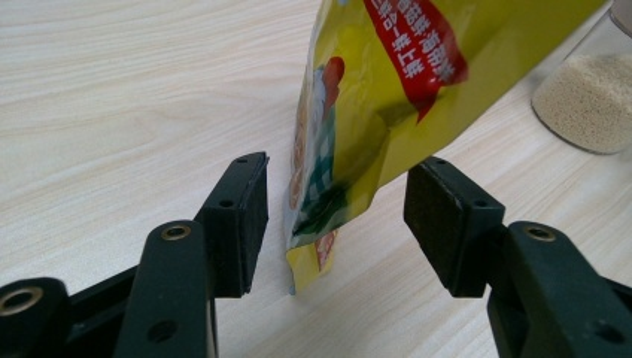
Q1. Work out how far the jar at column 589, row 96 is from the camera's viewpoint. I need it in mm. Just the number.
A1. 223

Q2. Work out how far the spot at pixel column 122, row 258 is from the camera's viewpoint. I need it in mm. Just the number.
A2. 142

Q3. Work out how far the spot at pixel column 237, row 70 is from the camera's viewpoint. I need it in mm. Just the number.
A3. 229

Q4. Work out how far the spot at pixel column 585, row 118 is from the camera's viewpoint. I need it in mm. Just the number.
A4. 230

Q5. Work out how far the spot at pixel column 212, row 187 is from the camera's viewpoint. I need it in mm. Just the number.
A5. 171

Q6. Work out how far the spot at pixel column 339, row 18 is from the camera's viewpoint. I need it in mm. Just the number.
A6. 87

